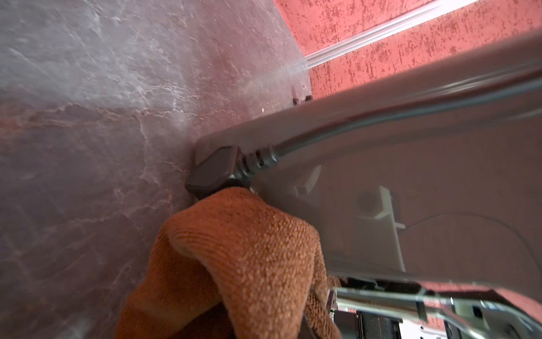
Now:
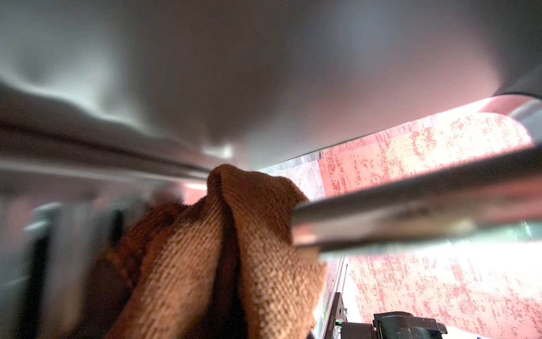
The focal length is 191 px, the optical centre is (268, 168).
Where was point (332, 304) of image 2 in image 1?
[329, 296]
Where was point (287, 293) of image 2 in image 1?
moved
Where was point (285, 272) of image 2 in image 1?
moved
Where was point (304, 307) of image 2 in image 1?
moved
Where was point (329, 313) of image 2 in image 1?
[326, 303]
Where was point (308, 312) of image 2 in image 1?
moved
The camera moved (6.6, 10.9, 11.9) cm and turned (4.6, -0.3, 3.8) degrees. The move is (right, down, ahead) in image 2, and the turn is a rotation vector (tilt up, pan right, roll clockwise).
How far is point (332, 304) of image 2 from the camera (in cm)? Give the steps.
Match in image 1: (329, 296)
Lens distortion: small, but non-square pixels can throw off triangulation
Depth ≈ 38.8 cm
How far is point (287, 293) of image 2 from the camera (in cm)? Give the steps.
Match in image 1: it moved, so can't triangulate
Depth ≈ 4.8 cm
